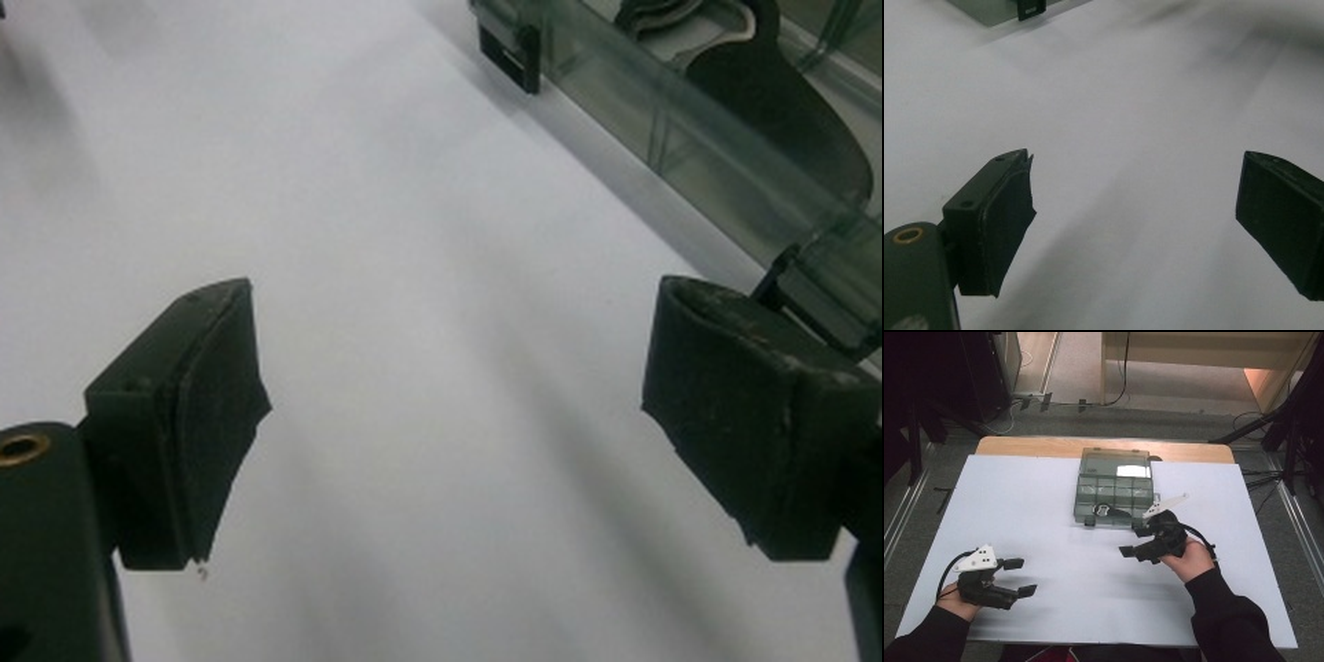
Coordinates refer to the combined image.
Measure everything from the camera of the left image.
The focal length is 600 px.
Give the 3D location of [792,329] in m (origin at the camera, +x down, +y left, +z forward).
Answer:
(0.000, -0.048, 0.084)

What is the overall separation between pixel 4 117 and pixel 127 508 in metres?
0.271

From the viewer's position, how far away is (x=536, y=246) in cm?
17.8

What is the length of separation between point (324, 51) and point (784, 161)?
16.8cm

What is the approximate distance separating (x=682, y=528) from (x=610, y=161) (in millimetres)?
105

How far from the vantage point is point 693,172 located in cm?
16.3

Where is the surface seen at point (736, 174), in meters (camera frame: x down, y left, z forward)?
(-0.038, -0.071, 0.148)

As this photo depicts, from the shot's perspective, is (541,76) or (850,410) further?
(541,76)

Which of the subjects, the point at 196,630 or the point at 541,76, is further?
the point at 541,76

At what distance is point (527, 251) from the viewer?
0.178 meters

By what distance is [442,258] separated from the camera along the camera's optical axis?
18.3cm

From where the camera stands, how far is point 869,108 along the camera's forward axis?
173mm

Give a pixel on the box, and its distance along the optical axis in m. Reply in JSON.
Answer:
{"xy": [710, 153], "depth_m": 0.153}

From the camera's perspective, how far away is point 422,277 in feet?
0.597

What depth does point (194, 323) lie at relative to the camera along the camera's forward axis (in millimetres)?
82

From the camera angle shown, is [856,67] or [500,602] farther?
[856,67]

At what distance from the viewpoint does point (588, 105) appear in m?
0.187

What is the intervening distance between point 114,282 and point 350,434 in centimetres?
10.9
